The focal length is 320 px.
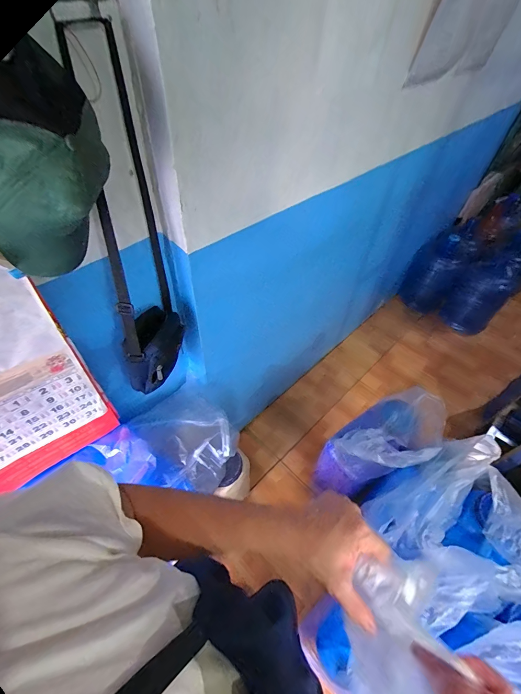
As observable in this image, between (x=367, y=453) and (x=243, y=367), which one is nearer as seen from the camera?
(x=367, y=453)

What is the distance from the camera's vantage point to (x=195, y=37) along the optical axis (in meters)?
0.425

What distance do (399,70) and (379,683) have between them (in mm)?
1136

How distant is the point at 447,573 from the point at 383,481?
31.3cm

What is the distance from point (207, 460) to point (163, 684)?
61.6 cm

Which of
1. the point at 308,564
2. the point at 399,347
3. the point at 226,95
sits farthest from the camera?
the point at 399,347

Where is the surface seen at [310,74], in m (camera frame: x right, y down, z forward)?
(0.091, -0.494, 0.585)

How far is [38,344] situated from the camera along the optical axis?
572mm

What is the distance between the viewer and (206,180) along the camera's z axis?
21.97 inches

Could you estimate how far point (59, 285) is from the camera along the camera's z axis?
1.819ft

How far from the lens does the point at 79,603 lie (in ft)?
0.587

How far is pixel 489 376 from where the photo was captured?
5.435 feet

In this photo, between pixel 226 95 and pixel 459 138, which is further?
pixel 459 138

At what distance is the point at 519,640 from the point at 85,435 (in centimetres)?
102.2

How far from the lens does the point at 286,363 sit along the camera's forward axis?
1.319m

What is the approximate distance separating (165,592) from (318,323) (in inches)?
45.41

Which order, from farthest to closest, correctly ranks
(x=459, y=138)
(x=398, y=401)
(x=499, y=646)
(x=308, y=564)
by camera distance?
1. (x=459, y=138)
2. (x=398, y=401)
3. (x=499, y=646)
4. (x=308, y=564)

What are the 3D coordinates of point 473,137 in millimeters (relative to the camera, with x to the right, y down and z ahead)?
(888, -874, 1344)

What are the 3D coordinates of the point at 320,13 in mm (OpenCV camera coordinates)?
(98, -547, 528)

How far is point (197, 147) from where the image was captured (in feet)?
1.670

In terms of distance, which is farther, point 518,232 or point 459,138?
point 518,232

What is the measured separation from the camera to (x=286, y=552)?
336 mm

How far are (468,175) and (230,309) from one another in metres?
1.623
